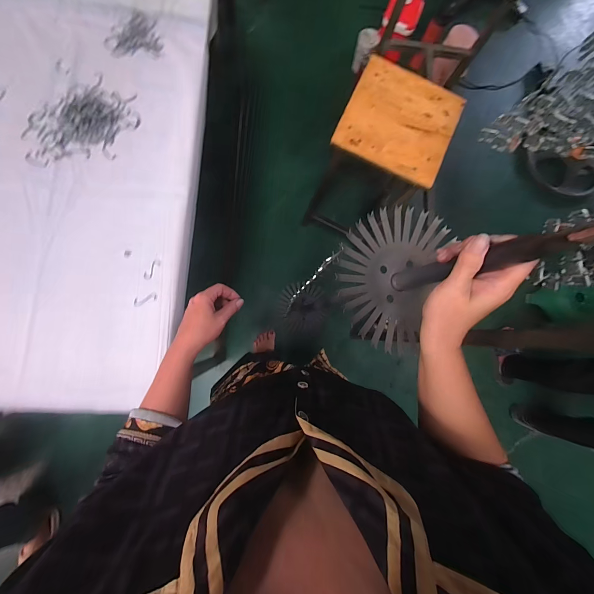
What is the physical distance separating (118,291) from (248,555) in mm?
471

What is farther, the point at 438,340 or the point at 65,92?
the point at 65,92

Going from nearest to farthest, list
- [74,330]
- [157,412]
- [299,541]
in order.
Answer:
1. [299,541]
2. [157,412]
3. [74,330]

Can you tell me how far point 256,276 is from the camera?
131.6cm

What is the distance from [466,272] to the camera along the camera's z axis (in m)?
0.272

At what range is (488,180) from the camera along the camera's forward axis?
157.5cm

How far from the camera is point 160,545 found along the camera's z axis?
20.1 centimetres

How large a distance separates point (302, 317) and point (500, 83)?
216.4cm

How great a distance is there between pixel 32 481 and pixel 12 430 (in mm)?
228

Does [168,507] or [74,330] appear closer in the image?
[168,507]

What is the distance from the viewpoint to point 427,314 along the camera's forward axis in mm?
301

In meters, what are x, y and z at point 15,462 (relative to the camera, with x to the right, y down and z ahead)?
(-1.120, 0.660, 1.173)

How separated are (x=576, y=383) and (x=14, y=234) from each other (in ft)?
5.979

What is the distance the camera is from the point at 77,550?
0.647ft

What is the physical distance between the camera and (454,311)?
0.906 feet

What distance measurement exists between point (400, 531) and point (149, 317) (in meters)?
0.478

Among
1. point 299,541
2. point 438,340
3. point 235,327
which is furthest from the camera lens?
point 235,327

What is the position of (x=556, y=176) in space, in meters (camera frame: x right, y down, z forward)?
(1.334, -0.620, 1.519)

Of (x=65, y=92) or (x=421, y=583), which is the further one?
(x=65, y=92)

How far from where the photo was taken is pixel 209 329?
17.38 inches

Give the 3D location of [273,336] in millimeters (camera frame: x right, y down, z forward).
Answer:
(-107, 179, 1324)

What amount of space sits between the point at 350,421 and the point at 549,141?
2.405ft

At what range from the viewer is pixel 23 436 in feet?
3.879
